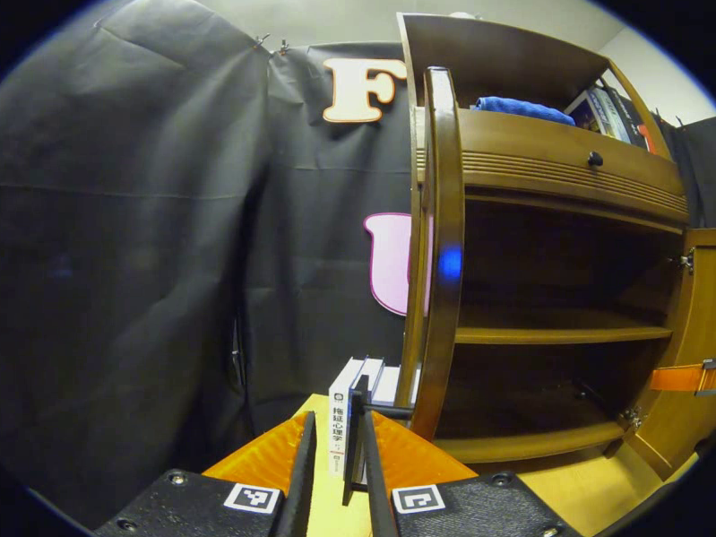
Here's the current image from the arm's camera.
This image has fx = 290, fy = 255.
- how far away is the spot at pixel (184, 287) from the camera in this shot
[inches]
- Approximately 16.6in
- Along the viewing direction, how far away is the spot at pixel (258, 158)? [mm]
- Approximately 579mm
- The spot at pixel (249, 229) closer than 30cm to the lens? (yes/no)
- No
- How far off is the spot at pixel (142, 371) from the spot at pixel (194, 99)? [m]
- Approximately 0.584m
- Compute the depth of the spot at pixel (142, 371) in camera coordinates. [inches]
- Approximately 13.3in
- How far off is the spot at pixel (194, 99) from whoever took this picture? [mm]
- Approximately 411mm
